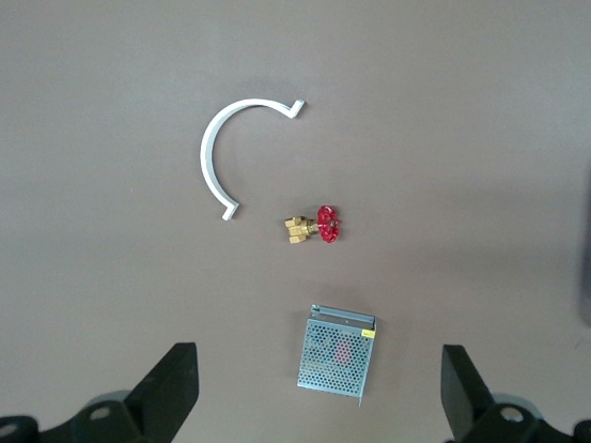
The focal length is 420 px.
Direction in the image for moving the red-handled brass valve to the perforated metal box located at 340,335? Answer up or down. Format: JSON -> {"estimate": "down"}
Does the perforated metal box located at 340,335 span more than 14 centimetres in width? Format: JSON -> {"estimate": false}
